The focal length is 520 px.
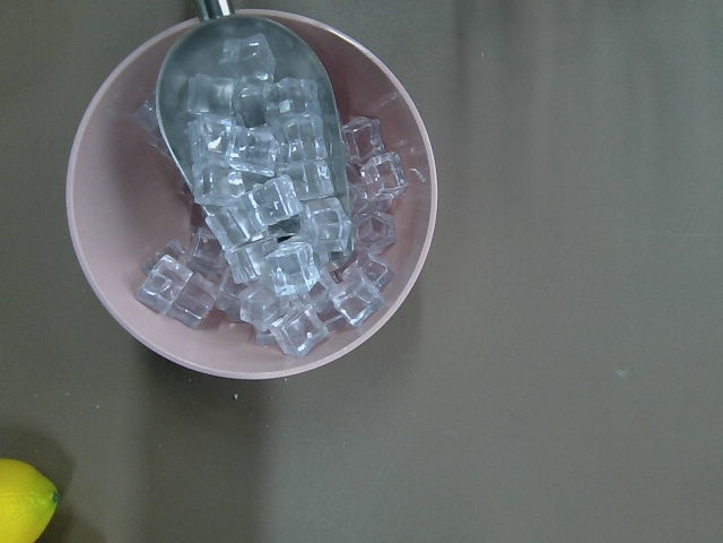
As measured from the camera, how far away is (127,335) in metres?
0.374

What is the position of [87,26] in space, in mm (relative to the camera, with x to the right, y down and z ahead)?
(-199, -176, 377)

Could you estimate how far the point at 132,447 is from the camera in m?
0.373

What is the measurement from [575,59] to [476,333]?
213mm

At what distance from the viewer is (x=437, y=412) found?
0.376 metres

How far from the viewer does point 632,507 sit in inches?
14.84

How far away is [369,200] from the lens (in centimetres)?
33.4

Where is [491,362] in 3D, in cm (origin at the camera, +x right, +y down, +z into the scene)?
(9.3, 6.7, 37.7)

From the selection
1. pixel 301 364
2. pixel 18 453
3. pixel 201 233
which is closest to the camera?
pixel 301 364

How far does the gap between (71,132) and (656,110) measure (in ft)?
1.395

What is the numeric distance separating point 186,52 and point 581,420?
0.351 meters

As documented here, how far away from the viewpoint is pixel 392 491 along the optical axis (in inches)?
14.76

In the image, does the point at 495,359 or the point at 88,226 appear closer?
the point at 88,226

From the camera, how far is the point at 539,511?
376 mm

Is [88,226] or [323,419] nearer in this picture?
[88,226]

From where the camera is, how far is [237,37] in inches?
11.01

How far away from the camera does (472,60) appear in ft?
1.247

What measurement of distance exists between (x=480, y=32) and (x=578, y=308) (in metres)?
0.213

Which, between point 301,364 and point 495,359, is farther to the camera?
point 495,359

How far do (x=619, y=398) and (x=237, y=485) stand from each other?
282 millimetres

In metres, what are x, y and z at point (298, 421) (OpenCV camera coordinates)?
(-0.046, 0.109, 0.375)

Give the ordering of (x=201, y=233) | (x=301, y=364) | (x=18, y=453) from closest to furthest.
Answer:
(x=301, y=364) < (x=201, y=233) < (x=18, y=453)

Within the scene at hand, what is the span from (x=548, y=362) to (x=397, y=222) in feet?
0.504
